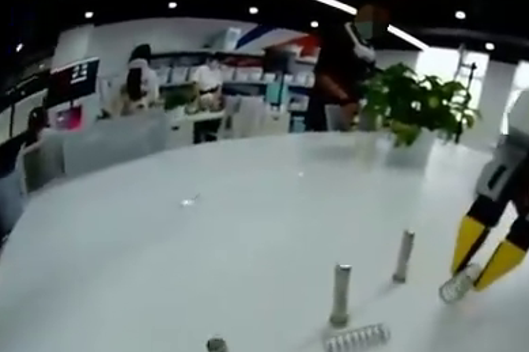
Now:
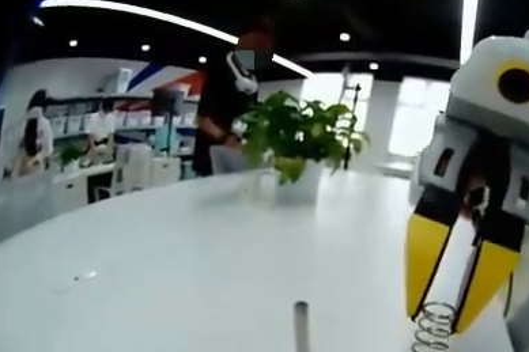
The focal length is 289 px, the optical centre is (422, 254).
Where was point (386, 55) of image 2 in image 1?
[502, 37]
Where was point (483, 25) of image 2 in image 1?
out of view
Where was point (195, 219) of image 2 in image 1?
[312, 165]
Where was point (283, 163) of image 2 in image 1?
[399, 128]
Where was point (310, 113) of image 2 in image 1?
[428, 86]
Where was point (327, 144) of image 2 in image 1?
[441, 116]
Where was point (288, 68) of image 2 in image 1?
[405, 40]
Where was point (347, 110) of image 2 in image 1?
[462, 87]
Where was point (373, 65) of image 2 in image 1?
[489, 45]
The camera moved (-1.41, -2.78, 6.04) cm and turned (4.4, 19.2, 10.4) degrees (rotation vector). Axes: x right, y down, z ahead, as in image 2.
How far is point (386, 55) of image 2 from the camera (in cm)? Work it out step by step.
In image 1: (502, 37)
Lens distortion: too large to triangulate
Estimated depth ≈ 368.7 cm
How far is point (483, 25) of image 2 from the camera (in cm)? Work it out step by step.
In image 1: out of view, so can't triangulate
Estimated depth ≈ 259.1 cm
